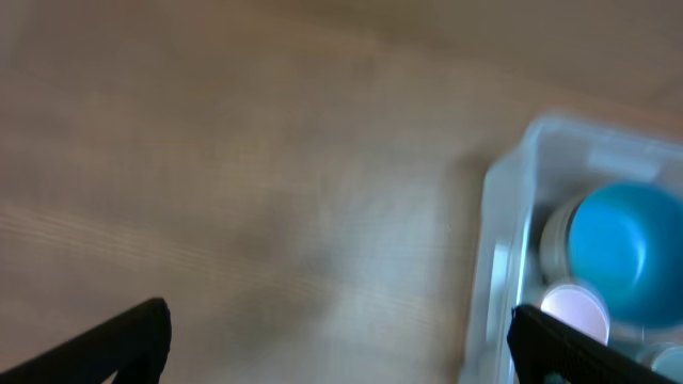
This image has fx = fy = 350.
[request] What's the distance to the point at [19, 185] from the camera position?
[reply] Roughly 45.9 centimeters
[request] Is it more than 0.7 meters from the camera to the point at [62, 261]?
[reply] No
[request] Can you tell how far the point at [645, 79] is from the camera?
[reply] Roughly 55.3 centimeters
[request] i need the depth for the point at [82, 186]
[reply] Roughly 46.4 centimeters
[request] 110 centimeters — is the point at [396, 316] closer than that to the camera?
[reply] Yes
